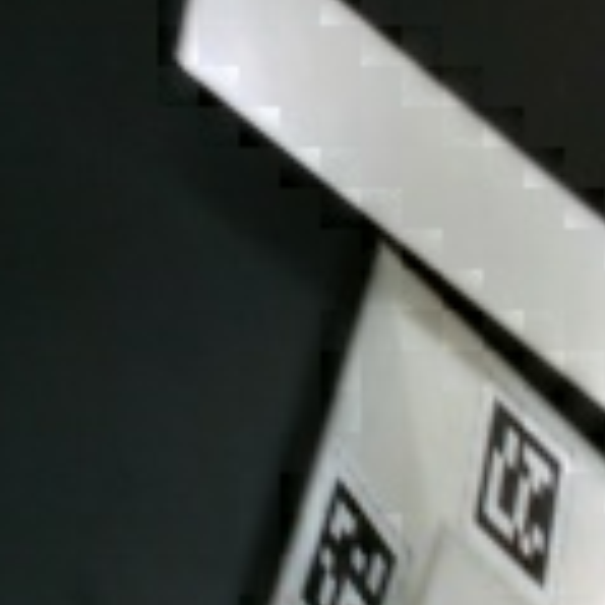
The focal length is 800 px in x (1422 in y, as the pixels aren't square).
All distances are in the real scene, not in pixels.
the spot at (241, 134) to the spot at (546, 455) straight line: 8.7 cm.
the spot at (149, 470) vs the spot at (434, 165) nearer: The spot at (434, 165).
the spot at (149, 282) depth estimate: 20.4 cm.
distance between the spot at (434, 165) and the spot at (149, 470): 8.8 cm.
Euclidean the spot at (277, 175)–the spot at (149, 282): 3.5 cm.
